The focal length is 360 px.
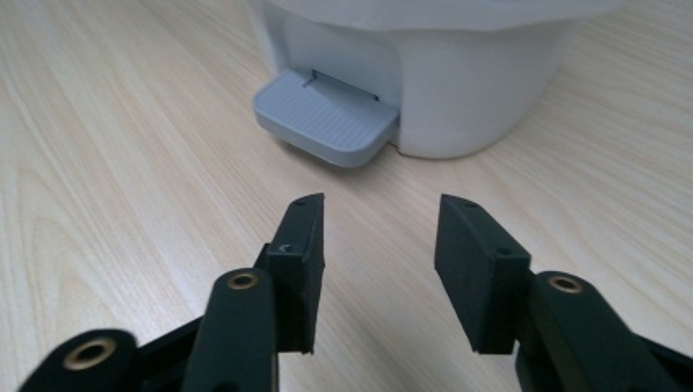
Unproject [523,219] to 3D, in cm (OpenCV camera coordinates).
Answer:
(8.3, 1.1, 16.5)

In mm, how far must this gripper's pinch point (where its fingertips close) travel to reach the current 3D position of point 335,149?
52

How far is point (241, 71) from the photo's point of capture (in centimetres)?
23.7

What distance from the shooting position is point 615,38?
24.1cm

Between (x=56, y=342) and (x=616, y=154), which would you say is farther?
(x=616, y=154)

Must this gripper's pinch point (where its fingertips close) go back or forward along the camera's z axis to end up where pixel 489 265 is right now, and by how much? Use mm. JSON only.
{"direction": "back", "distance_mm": 44}

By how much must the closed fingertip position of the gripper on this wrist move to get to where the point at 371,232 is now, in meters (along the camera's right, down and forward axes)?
(0.003, 0.011, 0.052)

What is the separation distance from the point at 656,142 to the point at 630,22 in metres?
0.121

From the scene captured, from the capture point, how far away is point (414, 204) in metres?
0.172

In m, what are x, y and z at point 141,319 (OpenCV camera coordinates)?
(-0.085, 0.051, 0.146)

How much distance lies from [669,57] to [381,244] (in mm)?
231

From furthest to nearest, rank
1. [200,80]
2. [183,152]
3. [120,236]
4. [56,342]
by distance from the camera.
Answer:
[200,80] → [183,152] → [120,236] → [56,342]

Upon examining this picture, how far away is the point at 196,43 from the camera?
0.258 meters

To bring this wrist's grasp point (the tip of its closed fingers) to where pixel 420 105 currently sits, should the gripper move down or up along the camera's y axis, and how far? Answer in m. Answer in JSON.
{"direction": "up", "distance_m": 0.046}

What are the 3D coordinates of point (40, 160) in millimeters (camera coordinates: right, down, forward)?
(-172, -20, 199)

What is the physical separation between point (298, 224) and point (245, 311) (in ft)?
0.089

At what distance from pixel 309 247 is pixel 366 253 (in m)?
0.087

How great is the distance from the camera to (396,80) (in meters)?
0.152

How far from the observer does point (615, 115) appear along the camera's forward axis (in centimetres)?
20.1

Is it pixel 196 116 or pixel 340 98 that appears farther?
pixel 196 116

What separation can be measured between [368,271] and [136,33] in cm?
25.7

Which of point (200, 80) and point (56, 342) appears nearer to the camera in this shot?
point (56, 342)

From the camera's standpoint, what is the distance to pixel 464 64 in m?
0.132

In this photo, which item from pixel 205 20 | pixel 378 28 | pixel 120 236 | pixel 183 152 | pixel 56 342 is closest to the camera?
pixel 378 28

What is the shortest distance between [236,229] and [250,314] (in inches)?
4.50

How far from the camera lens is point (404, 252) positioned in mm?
158

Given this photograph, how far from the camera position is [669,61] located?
0.225m
